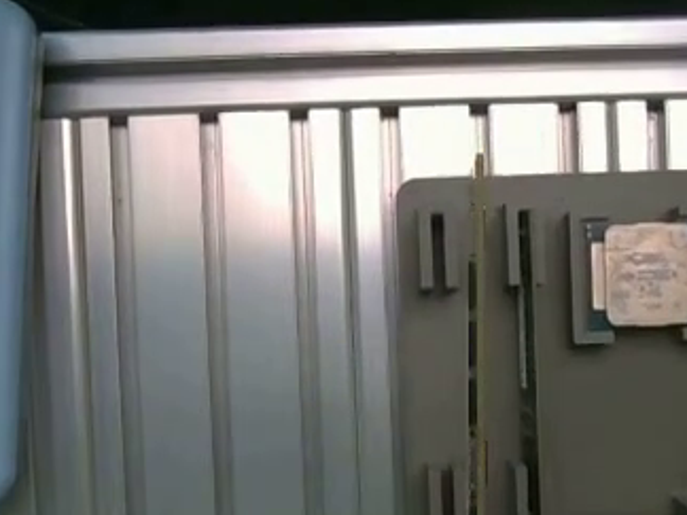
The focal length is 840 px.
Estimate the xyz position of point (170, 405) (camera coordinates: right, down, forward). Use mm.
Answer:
(-76, 66, 373)

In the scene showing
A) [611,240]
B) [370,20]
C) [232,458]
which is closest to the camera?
[611,240]

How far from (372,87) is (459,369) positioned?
0.131 metres

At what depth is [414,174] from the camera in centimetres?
37.5

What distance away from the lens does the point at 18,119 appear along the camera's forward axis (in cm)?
36.1

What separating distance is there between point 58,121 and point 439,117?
16.8 cm

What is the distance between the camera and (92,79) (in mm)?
392

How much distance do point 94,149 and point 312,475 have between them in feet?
0.569

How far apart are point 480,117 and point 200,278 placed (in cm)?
14.4

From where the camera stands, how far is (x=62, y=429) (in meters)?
0.376

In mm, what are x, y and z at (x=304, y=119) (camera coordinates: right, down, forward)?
(-17, -61, 386)

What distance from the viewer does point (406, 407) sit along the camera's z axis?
14.13 inches

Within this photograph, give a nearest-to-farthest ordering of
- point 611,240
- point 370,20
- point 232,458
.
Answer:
point 611,240 → point 232,458 → point 370,20

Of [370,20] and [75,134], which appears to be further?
[370,20]

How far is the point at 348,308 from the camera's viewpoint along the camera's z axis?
372 mm

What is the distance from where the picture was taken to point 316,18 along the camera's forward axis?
4.058 ft

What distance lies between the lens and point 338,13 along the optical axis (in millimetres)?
1234

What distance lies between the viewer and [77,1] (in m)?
1.285

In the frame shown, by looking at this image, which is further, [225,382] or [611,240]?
[225,382]

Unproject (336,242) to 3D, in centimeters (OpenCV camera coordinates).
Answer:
(-0.3, -0.6, 37.6)

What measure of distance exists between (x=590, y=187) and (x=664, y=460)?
0.124 metres

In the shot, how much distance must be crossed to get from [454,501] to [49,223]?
215mm

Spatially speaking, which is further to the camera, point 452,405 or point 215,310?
point 215,310
